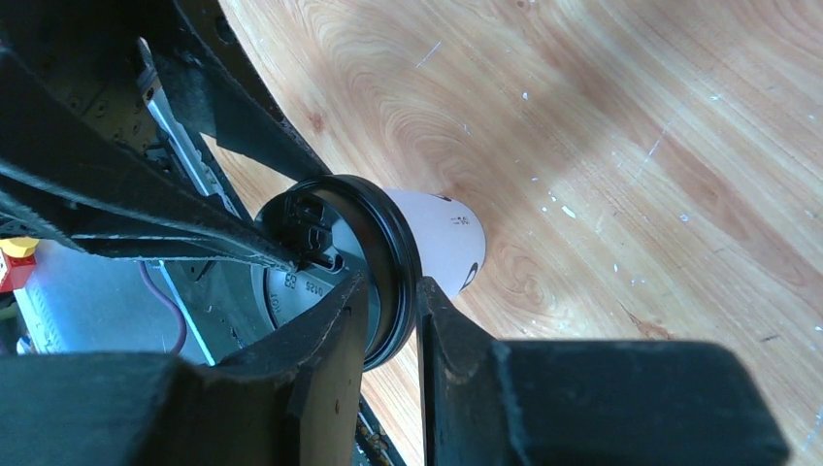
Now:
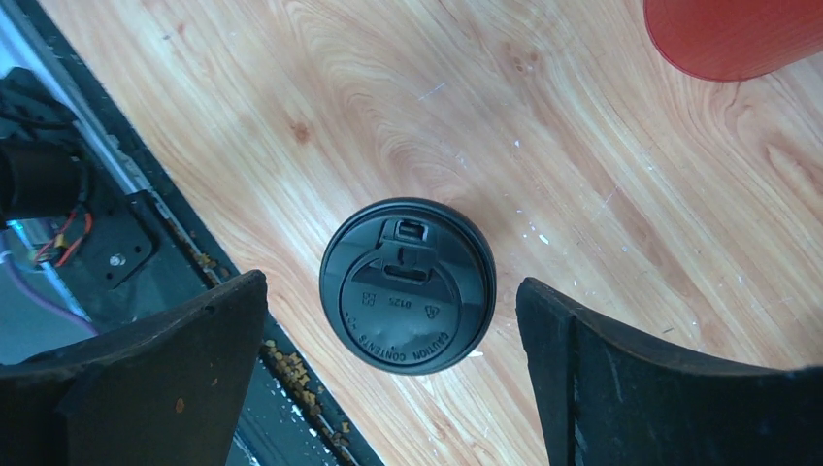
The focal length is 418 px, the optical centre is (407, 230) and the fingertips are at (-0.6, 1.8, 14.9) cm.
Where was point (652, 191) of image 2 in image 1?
[721, 130]
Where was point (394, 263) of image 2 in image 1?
[307, 245]
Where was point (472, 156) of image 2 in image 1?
[475, 120]
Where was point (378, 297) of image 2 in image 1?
[298, 280]
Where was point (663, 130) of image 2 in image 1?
[731, 39]
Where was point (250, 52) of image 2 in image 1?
[275, 54]
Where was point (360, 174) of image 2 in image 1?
[368, 156]
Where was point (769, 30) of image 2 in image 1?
out of view
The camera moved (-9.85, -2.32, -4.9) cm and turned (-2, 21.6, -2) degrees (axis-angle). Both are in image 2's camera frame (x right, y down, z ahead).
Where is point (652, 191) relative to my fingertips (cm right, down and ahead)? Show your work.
In image 1: (721, 130)
Lens distortion: small
Without the rotation = (721, 130) rotated by (2, -21.6, 2) degrees = (526, 140)
Parallax in x = 526 − 652 = -126 px
Pixels from centre = 526 − 407 = 119 px
Depth = (focal length × move right − pixels from centre × move ahead) ÷ parallax = (418 × (-9.85) − 119 × (-4.9)) ÷ (-126) = (-4117.3 − (-583.1)) ÷ (-126) = -3534.2 ÷ (-126) = 28.0 cm
Right of the camera ≈ 16.6 cm
Down from the camera ≈ -2.6 cm
From the fingertips = (right, down, depth) − fingertips = (16.6, -2.6, 28.0) − (-0.6, 1.8, 14.9) = (17.2, -4.4, 13.1) cm
Between the fingers? no
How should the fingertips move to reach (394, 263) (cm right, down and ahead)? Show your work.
In image 1: (307, 245)
Lens distortion: small
Without the rotation = (307, 245) rotated by (2, -21.6, 2) degrees = (114, 224)
Parallax in x = 114 − 394 = -280 px
Pixels from centre = 114 − 407 = -293 px
Depth = (focal length × move right − pixels from centre × move ahead) ÷ parallax = (418 × (-9.85) − (-293) × (-4.9)) ÷ (-280) = (-4117.3 − 1435.7) ÷ (-280) = -5553 ÷ (-280) = 19.8 cm
Right of the camera = (x − centre x) × depth ÷ focal length = (394 − 407) × 19.8 ÷ 418 = -0.6 cm
Down from the camera = (y − centre y) × depth ÷ focal length = (263 − 230) × 19.8 ÷ 418 = 1.6 cm
From the fingertips = (right, down, depth) − fingertips = (-0.6, 1.6, 19.8) − (-0.6, 1.8, 14.9) = (0.0, -0.2, 4.9) cm
Between the fingers? no
